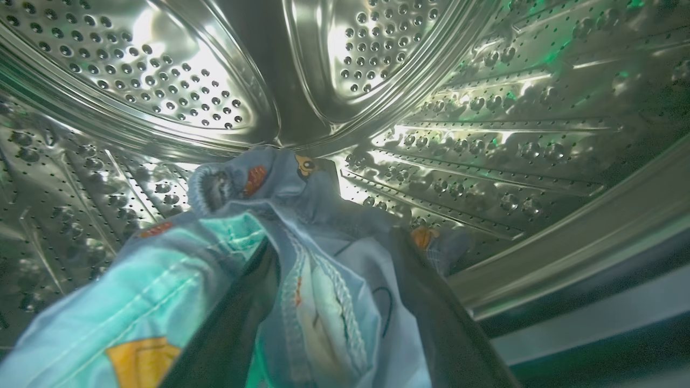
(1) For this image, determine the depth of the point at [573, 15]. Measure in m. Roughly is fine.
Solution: It's about 0.19 m away.
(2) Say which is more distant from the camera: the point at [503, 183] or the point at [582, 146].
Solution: My answer is the point at [503, 183].
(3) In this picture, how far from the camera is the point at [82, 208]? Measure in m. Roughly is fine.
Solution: 0.23 m from the camera.
